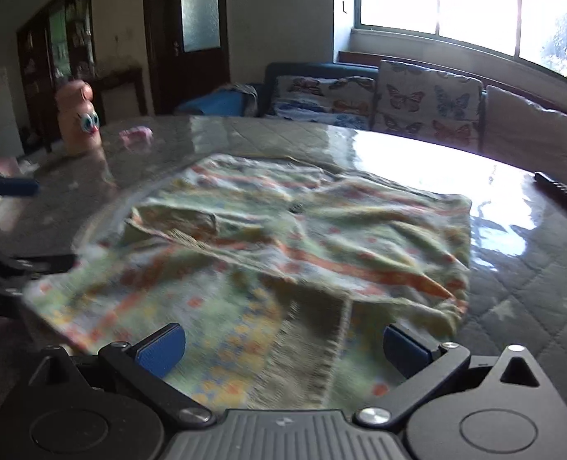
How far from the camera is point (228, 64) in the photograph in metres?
2.063

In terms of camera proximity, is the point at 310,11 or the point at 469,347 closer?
the point at 469,347

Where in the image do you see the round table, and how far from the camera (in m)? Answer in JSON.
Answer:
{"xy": [532, 288], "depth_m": 0.200}

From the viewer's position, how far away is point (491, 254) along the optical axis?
239 mm

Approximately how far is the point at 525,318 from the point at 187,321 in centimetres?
24.3

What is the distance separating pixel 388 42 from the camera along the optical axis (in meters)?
2.031

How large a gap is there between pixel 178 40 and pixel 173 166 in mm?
2701

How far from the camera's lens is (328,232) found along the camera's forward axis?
268 mm

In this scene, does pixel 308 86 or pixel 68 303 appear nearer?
pixel 68 303

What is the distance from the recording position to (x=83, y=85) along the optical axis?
0.466 m

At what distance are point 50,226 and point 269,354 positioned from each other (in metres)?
0.322

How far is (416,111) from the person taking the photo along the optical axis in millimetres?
1490

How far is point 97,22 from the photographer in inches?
86.46

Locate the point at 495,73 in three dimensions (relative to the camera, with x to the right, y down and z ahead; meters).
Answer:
(1.653, -1.269, 1.756)

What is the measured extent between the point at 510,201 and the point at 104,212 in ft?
1.681

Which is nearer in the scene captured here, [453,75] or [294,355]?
[294,355]

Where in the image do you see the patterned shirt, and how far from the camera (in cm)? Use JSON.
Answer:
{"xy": [284, 255], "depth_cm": 23.8}

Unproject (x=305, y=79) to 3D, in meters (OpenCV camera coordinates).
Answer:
(0.136, -0.922, 1.720)

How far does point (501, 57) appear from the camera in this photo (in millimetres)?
1723
